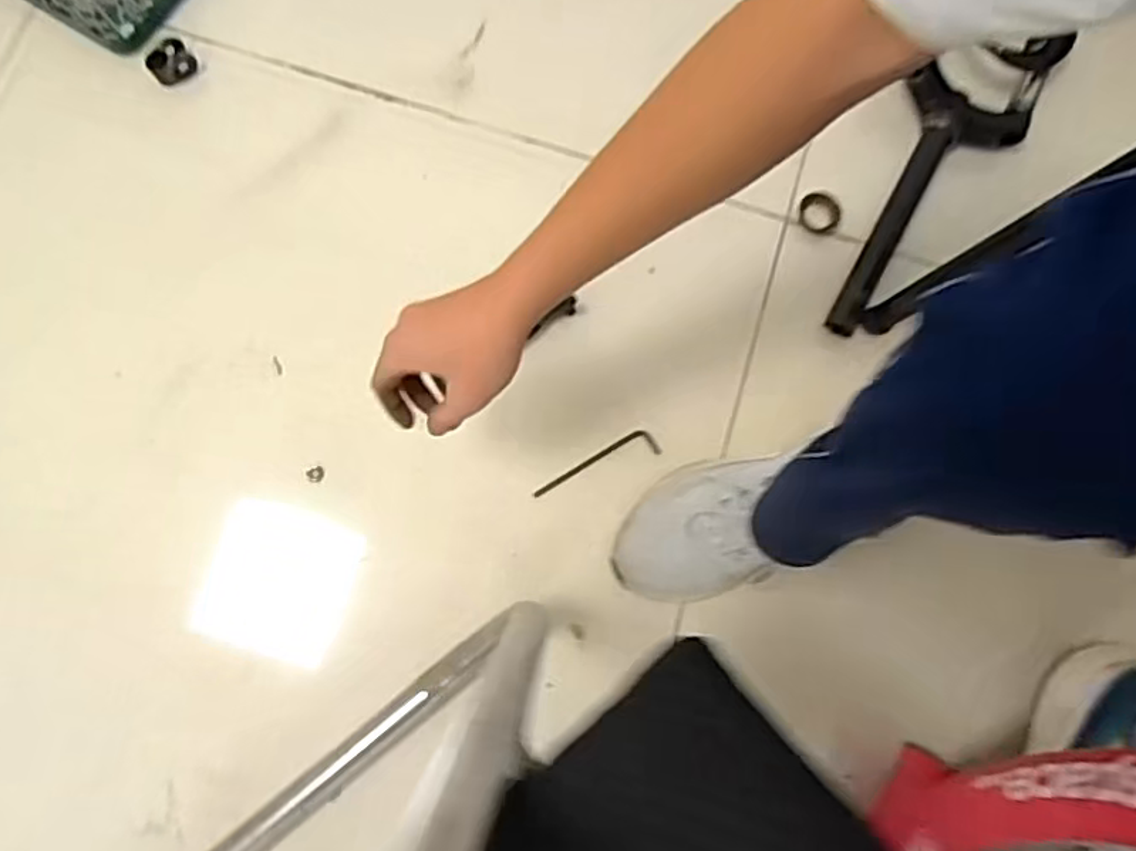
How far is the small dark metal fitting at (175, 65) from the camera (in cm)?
79.5
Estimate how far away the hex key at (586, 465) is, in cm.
74.3
